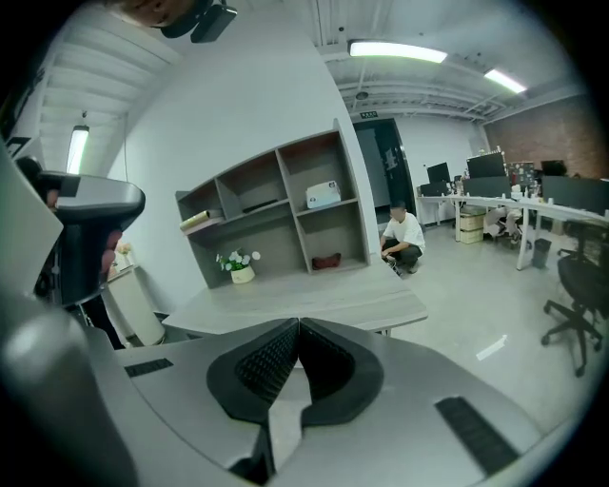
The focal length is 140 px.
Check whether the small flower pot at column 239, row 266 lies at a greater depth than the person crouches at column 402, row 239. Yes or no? No.
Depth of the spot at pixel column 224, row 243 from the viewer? Its depth is about 76.3 centimetres.
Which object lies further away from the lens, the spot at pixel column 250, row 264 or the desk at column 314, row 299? It's the spot at pixel column 250, row 264.
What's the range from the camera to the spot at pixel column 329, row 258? 64.2 centimetres, roughly.
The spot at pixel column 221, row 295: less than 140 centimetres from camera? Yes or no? Yes.
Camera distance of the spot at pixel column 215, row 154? The camera is 61.3 centimetres from the spot at pixel column 215, row 154.
